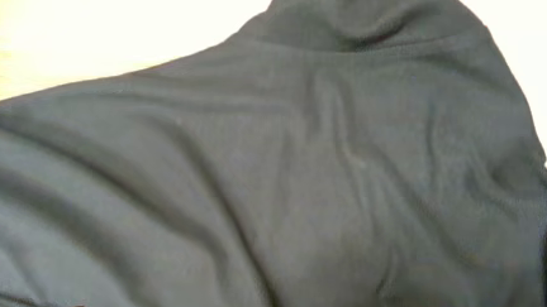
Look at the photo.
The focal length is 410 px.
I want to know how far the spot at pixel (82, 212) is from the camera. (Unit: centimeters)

34.0 cm

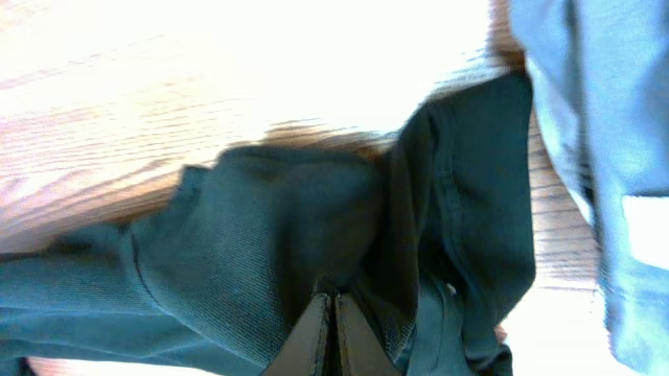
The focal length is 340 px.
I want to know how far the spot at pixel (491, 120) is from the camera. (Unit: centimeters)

20.5 cm

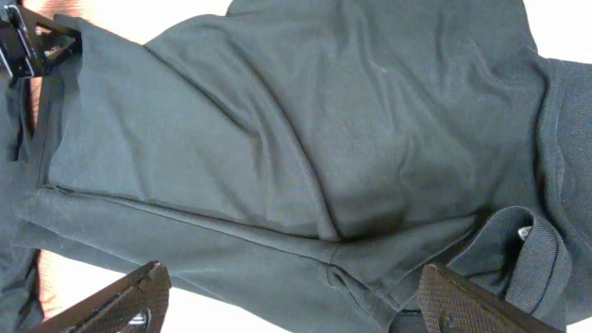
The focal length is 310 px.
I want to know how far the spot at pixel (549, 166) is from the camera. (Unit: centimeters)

22.5 cm

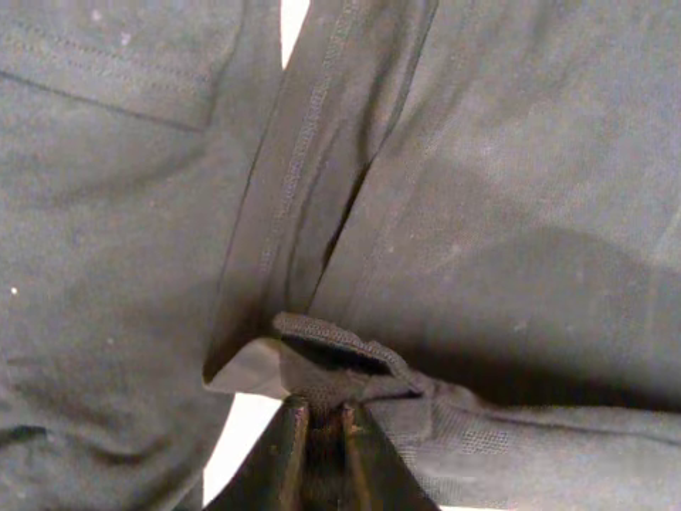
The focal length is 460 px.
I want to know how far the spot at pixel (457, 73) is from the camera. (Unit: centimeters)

19.8 cm

